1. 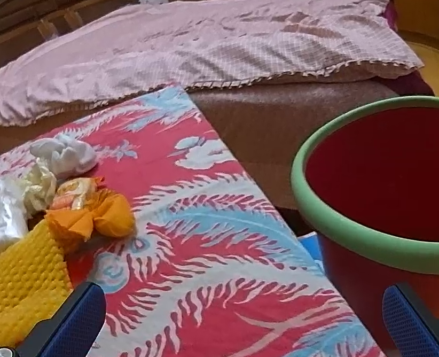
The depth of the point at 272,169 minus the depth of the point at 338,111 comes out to 0.14 m.
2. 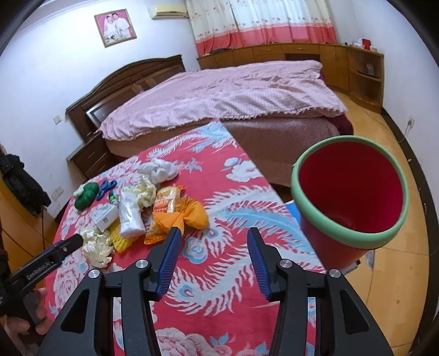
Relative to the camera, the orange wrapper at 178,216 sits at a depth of 0.21 m.
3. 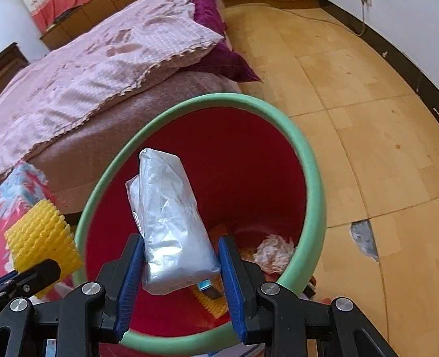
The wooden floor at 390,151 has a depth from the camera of 0.73 m.
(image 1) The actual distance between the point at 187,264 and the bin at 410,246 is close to 0.15 m.
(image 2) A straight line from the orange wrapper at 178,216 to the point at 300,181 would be 0.23 m long.
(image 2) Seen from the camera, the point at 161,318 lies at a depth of 0.14 m.
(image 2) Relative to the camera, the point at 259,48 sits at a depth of 2.04 m.
